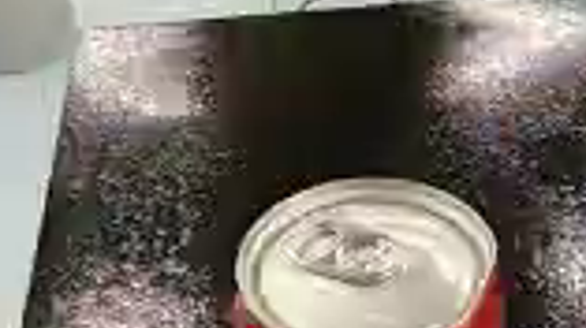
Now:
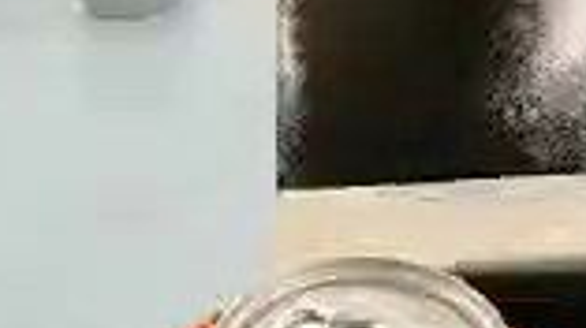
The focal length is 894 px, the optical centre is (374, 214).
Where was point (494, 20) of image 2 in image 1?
hidden
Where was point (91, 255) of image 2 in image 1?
out of view
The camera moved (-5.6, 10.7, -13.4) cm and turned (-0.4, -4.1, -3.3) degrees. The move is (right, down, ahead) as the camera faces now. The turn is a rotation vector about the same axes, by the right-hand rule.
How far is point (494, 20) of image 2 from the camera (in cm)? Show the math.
Same point in image 1: hidden, so can't triangulate
Depth by eye ≈ 49.6 cm
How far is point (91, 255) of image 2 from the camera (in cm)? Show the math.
Same point in image 1: out of view, so can't triangulate
Depth by eye ≈ 155.6 cm
